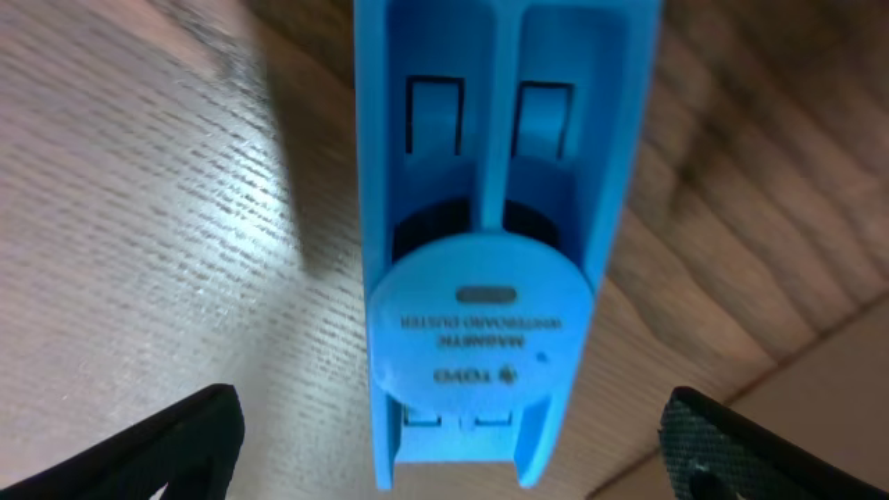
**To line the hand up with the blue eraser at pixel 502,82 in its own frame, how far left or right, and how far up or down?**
It's 0.011 m to the right and 0.064 m up.

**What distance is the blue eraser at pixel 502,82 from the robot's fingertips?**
0.066 m away.

